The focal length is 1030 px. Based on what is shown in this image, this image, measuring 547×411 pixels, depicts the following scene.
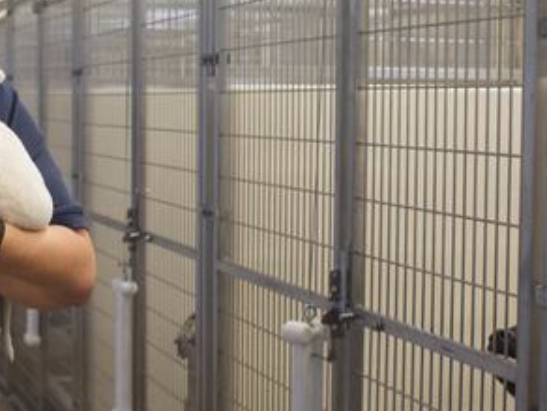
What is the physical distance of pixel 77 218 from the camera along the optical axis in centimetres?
152

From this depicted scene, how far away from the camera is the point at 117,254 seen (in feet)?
11.7

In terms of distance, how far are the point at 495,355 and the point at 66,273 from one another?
2.19 feet

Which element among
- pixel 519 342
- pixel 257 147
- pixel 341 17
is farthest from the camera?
pixel 257 147

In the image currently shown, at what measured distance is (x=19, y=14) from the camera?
15.5ft

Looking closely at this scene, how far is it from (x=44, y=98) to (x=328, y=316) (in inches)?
105

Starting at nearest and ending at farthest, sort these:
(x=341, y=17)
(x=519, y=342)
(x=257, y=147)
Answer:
(x=519, y=342) < (x=341, y=17) < (x=257, y=147)

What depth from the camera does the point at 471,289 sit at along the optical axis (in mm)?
1720

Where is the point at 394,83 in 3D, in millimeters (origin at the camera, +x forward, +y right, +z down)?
(1842, 212, -215)

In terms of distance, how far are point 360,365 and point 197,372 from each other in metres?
0.79

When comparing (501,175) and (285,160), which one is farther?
(285,160)

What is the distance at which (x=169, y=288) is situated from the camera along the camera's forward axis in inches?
118

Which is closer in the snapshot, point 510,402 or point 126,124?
point 510,402

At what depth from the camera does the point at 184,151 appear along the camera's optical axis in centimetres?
284

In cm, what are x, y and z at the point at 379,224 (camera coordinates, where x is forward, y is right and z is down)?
(192, 19, 3)

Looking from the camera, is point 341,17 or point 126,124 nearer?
point 341,17

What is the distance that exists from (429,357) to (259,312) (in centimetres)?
68

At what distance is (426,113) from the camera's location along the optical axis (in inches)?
70.0

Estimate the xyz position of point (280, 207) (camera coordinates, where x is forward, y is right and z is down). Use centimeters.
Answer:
(228, 1, 0)

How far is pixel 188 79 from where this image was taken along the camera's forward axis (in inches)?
111

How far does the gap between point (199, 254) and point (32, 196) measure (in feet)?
3.83

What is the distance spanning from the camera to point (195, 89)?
2.73 meters

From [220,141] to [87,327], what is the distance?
4.91 feet
